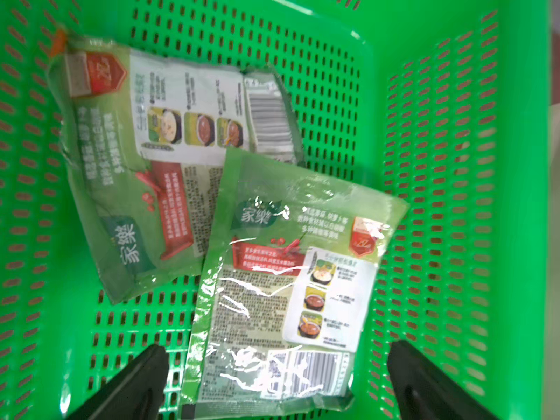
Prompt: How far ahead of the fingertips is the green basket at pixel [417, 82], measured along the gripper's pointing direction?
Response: 14.3 centimeters.

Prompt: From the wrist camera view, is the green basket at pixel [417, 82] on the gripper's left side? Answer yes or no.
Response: No.

